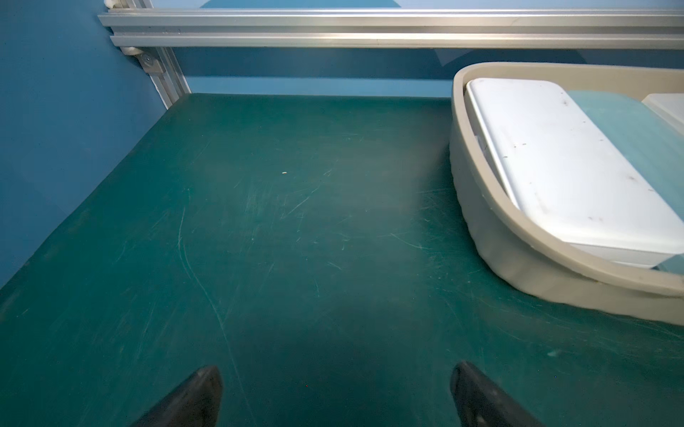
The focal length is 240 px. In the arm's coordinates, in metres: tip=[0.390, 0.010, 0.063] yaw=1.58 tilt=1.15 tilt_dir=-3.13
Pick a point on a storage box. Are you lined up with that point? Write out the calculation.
Storage box: pixel (481, 230)
Going straight down, the gripper lands at: (340, 382)
Offset right in the picture ~ 0.107 m
Offset up in the picture ~ 0.087 m
Picture right, in the arm's axes = (cos(yaw), sin(yaw)) = (cos(1.58), sin(1.58)) = (-0.009, 1.000)
Picture up, in the arm's axes = (-sin(yaw), cos(yaw)) = (-1.000, -0.009)
Move = offset right * picture right + offset up * picture up = 0.107 * (-0.009, 1.000) + 0.087 * (-1.000, -0.009) = (-0.088, 0.106) m
Goal = tip + move = (0.390, 0.010) + (-0.088, 0.106) = (0.302, 0.116) m
Length of the move = sqrt((-0.088)**2 + 0.106**2) = 0.138 m
Lined up (within 0.02 m)? 0.138 >= 0.02, so no
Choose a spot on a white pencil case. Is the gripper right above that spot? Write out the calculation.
White pencil case: pixel (554, 167)
Going straight down, the gripper lands at: (340, 382)
Offset right in the picture ~ 0.159 m
Offset up in the picture ~ 0.118 m
Picture right, in the arm's axes = (cos(yaw), sin(yaw)) = (cos(1.58), sin(1.58)) = (-0.009, 1.000)
Picture up, in the arm's axes = (-sin(yaw), cos(yaw)) = (-1.000, -0.009)
Move = offset right * picture right + offset up * picture up = 0.159 * (-0.009, 1.000) + 0.118 * (-1.000, -0.009) = (-0.119, 0.158) m
Goal = tip + move = (0.390, 0.010) + (-0.119, 0.158) = (0.271, 0.168) m
Length of the move = sqrt((-0.119)**2 + 0.158**2) = 0.198 m
Lined up (within 0.02 m)? 0.198 >= 0.02, so no
